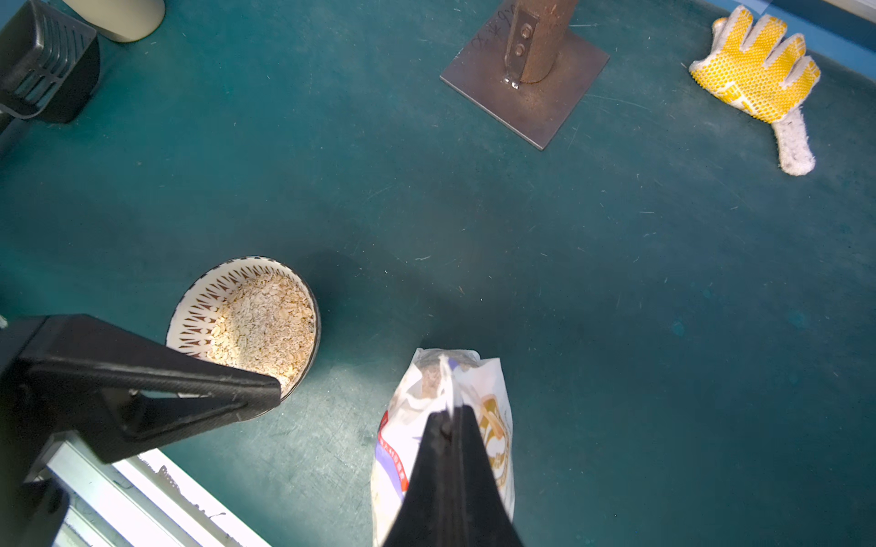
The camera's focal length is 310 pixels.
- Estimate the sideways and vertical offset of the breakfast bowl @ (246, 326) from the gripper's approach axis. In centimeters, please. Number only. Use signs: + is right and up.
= [-15.7, -6.7]
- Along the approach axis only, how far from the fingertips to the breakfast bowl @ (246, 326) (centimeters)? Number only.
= 13.7
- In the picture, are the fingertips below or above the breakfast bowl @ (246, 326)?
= below
